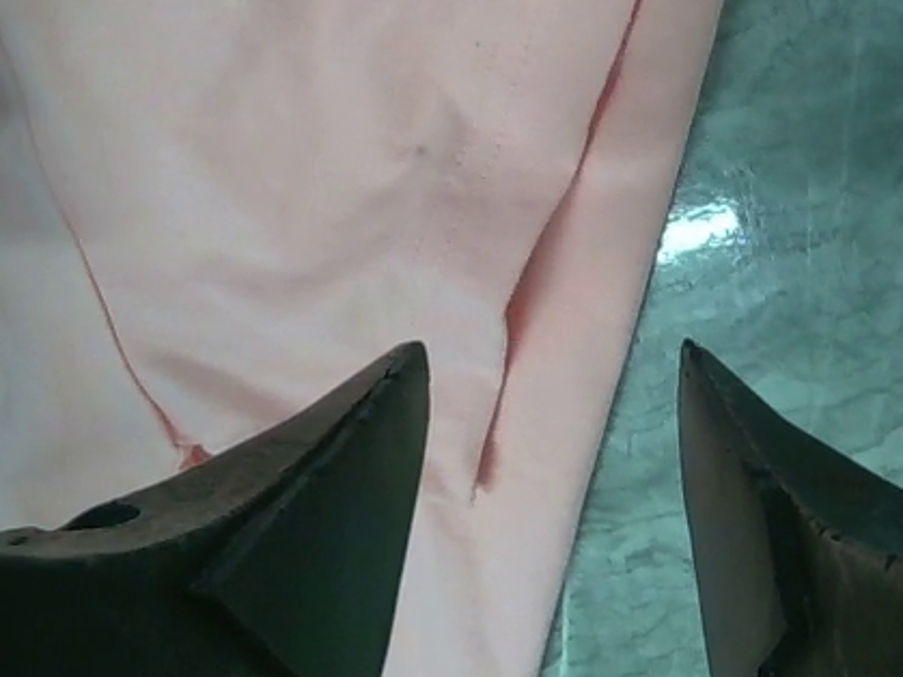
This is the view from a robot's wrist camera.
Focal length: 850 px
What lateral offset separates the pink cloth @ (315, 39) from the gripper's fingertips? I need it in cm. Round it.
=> I'd say 6 cm to the left.
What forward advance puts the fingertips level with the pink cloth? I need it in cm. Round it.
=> Roughly 8 cm ahead of the tips.
